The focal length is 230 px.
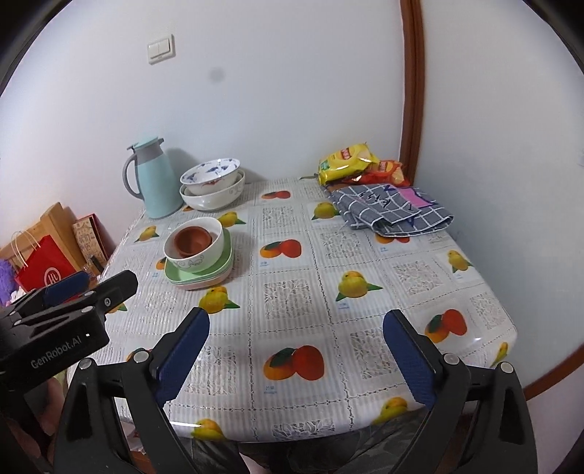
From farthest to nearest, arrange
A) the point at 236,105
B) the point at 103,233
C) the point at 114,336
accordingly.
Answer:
1. the point at 103,233
2. the point at 236,105
3. the point at 114,336

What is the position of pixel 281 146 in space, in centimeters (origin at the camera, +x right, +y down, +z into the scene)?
(-4.8, -32.8, 67.2)

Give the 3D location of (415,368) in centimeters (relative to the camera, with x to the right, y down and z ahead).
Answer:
(5.0, 5.0, 7.5)

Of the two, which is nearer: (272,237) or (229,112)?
(272,237)

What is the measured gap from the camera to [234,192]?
0.563m

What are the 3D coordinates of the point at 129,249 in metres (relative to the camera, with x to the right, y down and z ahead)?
(-0.449, 0.001, 0.484)

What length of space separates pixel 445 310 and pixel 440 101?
61.6 centimetres

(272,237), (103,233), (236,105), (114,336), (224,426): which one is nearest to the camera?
(224,426)

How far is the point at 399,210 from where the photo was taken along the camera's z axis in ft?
1.628

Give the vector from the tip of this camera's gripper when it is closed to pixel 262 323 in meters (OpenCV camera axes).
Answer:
(-0.054, 0.079, 0.200)

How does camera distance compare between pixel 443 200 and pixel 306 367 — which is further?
pixel 443 200

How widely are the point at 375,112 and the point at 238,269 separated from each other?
0.665 metres

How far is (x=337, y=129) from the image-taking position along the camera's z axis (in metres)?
0.659

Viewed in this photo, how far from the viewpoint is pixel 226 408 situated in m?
0.229

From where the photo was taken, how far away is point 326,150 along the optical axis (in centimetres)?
70.1

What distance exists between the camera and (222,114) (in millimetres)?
570

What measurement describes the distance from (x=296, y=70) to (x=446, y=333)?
29.44 inches

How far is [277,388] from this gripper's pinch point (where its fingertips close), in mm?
193

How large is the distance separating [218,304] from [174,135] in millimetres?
564

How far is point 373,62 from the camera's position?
0.511 meters

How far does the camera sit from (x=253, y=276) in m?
0.405

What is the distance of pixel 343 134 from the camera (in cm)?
67.2

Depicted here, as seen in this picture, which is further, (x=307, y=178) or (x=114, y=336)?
(x=307, y=178)

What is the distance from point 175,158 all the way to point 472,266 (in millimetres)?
884

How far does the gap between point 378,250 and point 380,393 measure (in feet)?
0.924

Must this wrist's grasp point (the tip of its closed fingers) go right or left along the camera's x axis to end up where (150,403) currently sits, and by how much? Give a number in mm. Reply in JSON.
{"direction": "left", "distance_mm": 47}

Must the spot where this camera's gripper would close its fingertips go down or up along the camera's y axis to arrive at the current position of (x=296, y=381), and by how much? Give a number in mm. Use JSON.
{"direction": "down", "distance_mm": 138}
